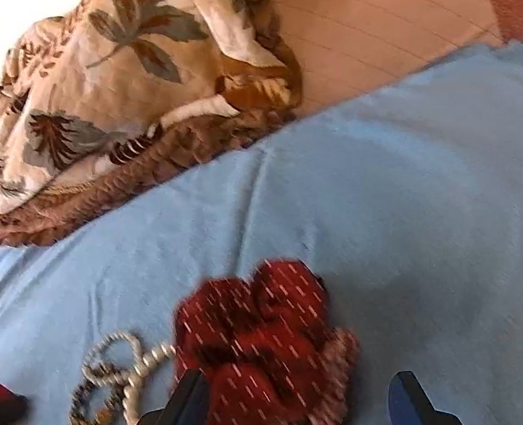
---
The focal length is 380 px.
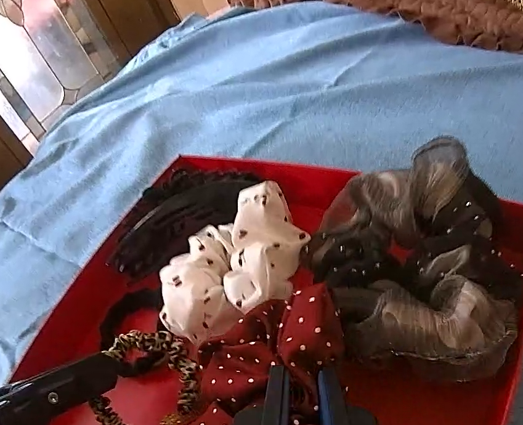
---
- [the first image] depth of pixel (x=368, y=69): 403 mm
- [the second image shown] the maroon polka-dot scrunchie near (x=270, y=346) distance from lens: 130 mm
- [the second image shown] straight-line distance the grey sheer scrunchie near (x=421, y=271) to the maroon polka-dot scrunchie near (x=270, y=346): 64 mm
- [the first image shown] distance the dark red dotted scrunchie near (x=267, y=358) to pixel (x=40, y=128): 459 mm
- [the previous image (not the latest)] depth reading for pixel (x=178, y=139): 449 mm
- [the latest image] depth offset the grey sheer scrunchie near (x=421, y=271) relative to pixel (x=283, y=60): -265 mm
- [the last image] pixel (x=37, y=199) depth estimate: 416 mm
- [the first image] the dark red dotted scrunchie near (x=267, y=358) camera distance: 132 mm
